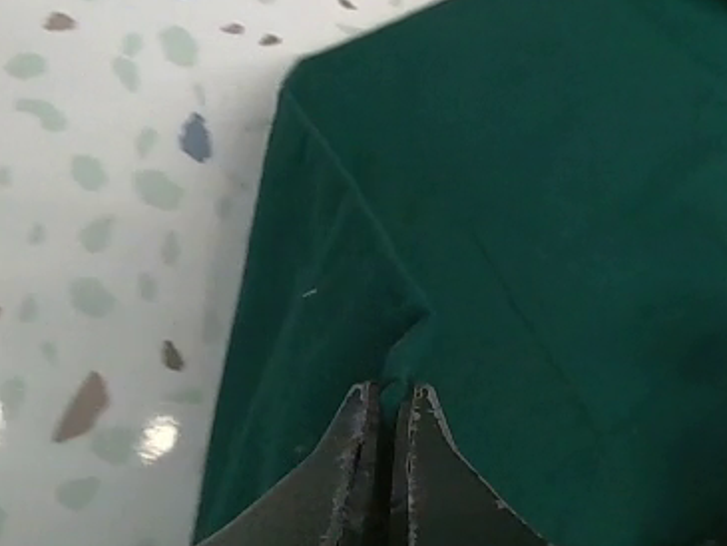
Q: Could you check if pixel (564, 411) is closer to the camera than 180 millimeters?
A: no
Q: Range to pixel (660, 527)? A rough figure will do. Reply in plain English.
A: Close to 352 millimeters.
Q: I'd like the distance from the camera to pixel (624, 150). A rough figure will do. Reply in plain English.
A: It's roughly 396 millimeters from the lens.
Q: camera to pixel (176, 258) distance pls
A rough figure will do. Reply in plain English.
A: It's about 314 millimeters away.
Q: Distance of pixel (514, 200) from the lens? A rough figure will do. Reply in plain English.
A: About 366 millimeters.
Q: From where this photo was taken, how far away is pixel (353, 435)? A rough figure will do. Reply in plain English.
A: Looks like 114 millimeters.
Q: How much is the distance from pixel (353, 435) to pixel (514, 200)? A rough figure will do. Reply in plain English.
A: approx 270 millimeters
